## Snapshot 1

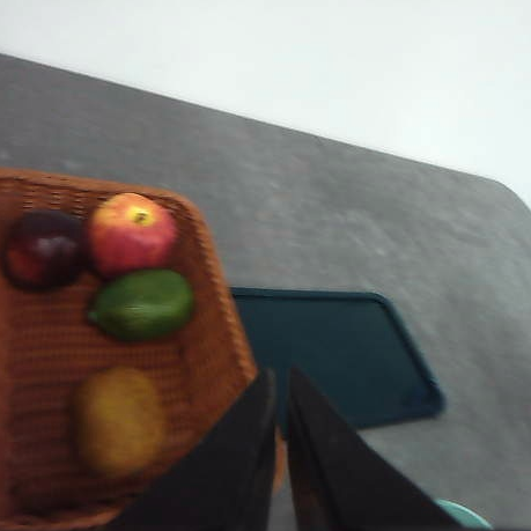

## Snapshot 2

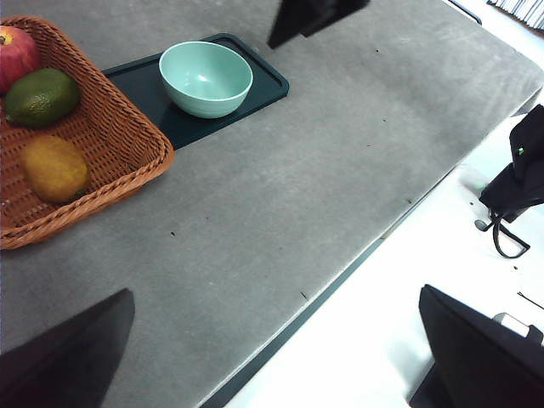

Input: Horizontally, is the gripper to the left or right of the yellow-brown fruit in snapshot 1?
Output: right
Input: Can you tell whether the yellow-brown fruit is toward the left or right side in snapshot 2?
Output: left
